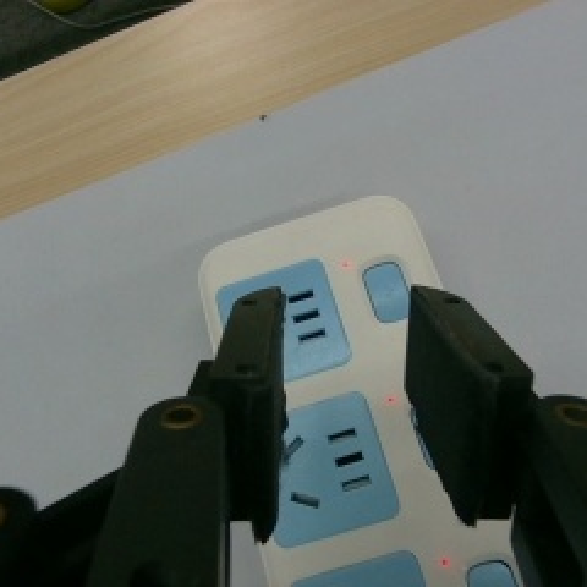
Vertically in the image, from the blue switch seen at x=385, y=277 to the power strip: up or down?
Down.
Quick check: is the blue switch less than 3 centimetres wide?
Yes.
